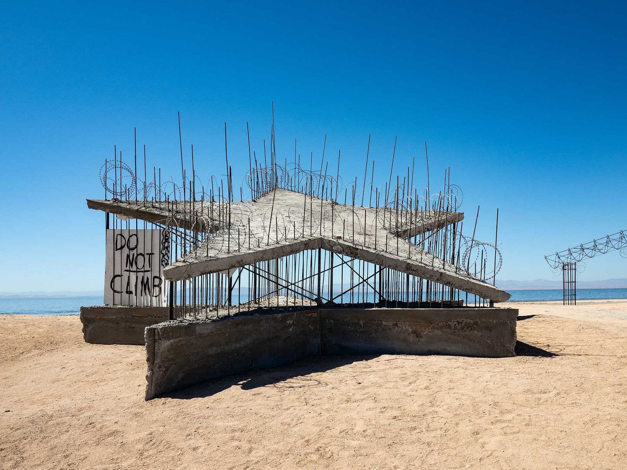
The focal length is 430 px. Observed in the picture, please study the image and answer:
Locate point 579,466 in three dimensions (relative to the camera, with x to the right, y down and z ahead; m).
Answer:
(2.60, 2.27, 4.21)

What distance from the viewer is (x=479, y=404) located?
577 cm

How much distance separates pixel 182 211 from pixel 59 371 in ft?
14.9

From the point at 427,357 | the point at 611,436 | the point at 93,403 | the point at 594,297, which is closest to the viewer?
the point at 611,436

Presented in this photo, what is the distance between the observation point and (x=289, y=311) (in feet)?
28.8

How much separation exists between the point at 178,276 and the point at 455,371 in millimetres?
4916

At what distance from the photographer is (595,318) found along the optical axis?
1305cm

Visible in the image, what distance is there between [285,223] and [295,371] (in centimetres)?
390

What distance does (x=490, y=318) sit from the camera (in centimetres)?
816

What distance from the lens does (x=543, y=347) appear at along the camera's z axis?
8961mm

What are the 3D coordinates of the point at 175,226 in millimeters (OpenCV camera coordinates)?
(-3309, -193, 10328)

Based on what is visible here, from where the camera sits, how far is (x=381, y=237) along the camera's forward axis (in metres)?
10.7

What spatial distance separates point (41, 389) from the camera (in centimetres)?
798

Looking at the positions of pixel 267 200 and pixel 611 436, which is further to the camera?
pixel 267 200

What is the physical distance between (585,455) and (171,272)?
6042 millimetres

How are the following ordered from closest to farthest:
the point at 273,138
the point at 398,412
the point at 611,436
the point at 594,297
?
the point at 611,436 → the point at 398,412 → the point at 273,138 → the point at 594,297

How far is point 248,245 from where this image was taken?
8.72 m

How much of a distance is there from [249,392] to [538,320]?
30.8ft

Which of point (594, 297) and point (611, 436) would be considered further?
point (594, 297)

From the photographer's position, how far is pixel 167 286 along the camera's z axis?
1159 centimetres

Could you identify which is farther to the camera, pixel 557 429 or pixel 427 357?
pixel 427 357

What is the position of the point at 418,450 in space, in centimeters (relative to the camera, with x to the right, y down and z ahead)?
(115, 235, 470)

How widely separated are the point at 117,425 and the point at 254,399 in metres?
1.84
